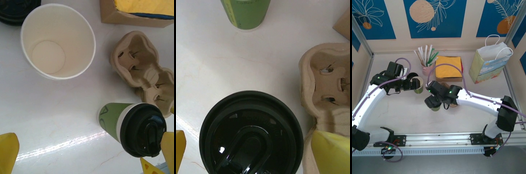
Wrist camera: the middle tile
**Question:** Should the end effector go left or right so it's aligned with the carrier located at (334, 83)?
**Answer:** right

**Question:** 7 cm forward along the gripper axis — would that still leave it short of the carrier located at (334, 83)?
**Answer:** yes

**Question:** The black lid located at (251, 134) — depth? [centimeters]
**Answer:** 11.2

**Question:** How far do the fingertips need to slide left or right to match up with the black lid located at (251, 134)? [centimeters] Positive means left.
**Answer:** -0.2

